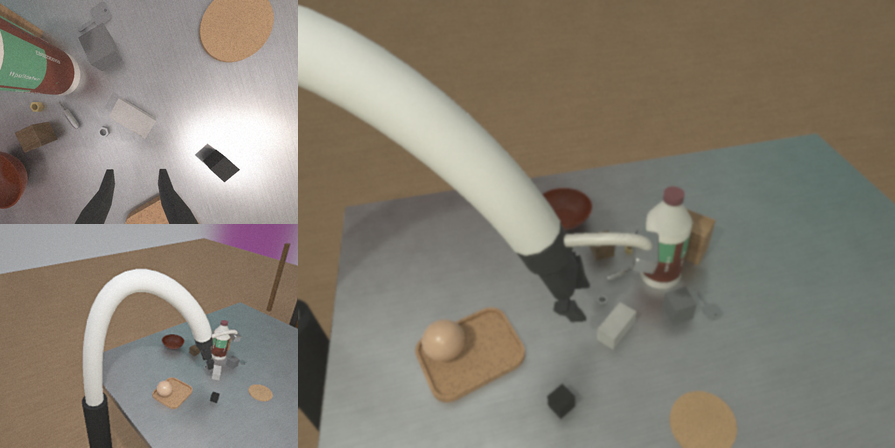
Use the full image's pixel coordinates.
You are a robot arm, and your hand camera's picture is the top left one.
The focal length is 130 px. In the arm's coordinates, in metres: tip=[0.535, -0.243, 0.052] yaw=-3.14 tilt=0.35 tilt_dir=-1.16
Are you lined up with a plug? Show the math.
Plug: at (69, 117)
Going straight down, the gripper lands at: (143, 149)
Gap right in the image ≈ -0.118 m
Gap up in the image ≈ 0.051 m
Image right, in the arm's axes = (cos(yaw), sin(yaw)) = (cos(-3.14), sin(-3.14)) = (-1.000, -0.002)
Image up, in the arm's axes = (-sin(yaw), cos(yaw)) = (0.002, -1.000)
Move = gap right × image right + gap up × image up = -0.118 × (-1.000, -0.002) + 0.051 × (0.002, -1.000) = (0.118, -0.051) m
New position = tip + move = (0.535, -0.243) + (0.118, -0.051) = (0.653, -0.294) m
Distance to move = √(0.118² + (-0.051)²) = 0.129 m
Lined up (within 0.02 m)? 0.129 ≥ 0.02, so no
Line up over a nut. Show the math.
Nut: at (102, 133)
Going straight down, the gripper lands at: (143, 149)
Gap right in the image ≈ -0.068 m
Gap up in the image ≈ 0.023 m
Image right, in the arm's axes = (cos(yaw), sin(yaw)) = (cos(-3.14), sin(-3.14)) = (-1.000, -0.002)
Image up, in the arm's axes = (-sin(yaw), cos(yaw)) = (0.002, -1.000)
Move = gap right × image right + gap up × image up = -0.068 × (-1.000, -0.002) + 0.023 × (0.002, -1.000) = (0.068, -0.023) m
New position = tip + move = (0.535, -0.243) + (0.068, -0.023) = (0.603, -0.266) m
Distance to move = √(0.068² + (-0.023)²) = 0.072 m
Lined up already (within 0.02 m)? 0.072 ≥ 0.02, so no
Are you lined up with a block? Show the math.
Block: at (132, 117)
Going straight down, the gripper lands at: (143, 149)
Gap right in the image ≈ -0.013 m
Gap up in the image ≈ 0.053 m
Image right, in the arm's axes = (cos(yaw), sin(yaw)) = (cos(-3.14), sin(-3.14)) = (-1.000, -0.002)
Image up, in the arm's axes = (-sin(yaw), cos(yaw)) = (0.002, -1.000)
Move = gap right × image right + gap up × image up = -0.013 × (-1.000, -0.002) + 0.053 × (0.002, -1.000) = (0.013, -0.053) m
New position = tip + move = (0.535, -0.243) + (0.013, -0.053) = (0.548, -0.296) m
Distance to move = √(0.013² + (-0.053)²) = 0.055 m
Lined up (within 0.02 m)? 0.055 ≥ 0.02, so no
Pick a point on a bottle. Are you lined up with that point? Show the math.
Bottle: at (20, 59)
Going straight down, the gripper lands at: (143, 149)
Gap right in the image ≈ -0.103 m
Gap up in the image ≈ 0.112 m
Image right, in the arm's axes = (cos(yaw), sin(yaw)) = (cos(-3.14), sin(-3.14)) = (-1.000, -0.002)
Image up, in the arm's axes = (-sin(yaw), cos(yaw)) = (0.002, -1.000)
Move = gap right × image right + gap up × image up = -0.103 × (-1.000, -0.002) + 0.112 × (0.002, -1.000) = (0.103, -0.112) m
New position = tip + move = (0.535, -0.243) + (0.103, -0.112) = (0.638, -0.355) m
Distance to move = √(0.103² + (-0.112)²) = 0.152 m
Lined up (within 0.02 m)? 0.152 ≥ 0.02, so no
